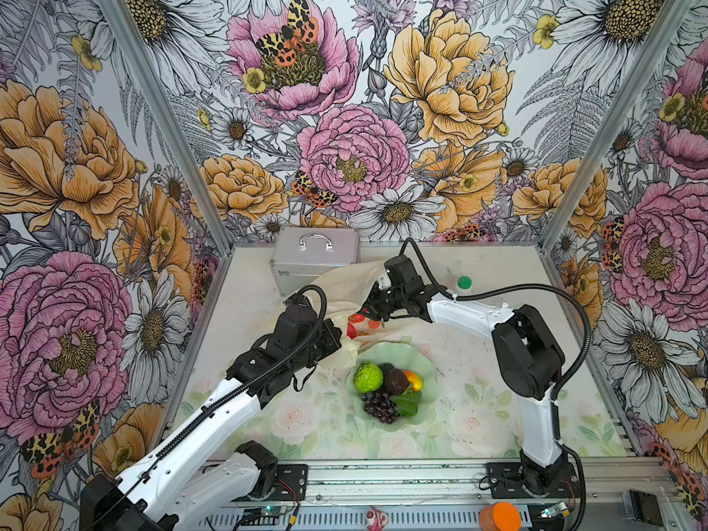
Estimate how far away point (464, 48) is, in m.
0.815
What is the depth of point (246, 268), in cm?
117.4
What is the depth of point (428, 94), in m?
0.895
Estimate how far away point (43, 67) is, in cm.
58.4
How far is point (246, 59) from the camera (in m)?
0.827
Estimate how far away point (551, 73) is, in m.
0.858
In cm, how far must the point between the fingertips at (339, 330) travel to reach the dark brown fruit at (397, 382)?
18.9
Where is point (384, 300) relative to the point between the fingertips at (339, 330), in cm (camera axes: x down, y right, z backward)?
-6.8, 10.7, -3.6
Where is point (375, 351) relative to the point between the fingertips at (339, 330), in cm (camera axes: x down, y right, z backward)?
7.7, 8.3, -12.2
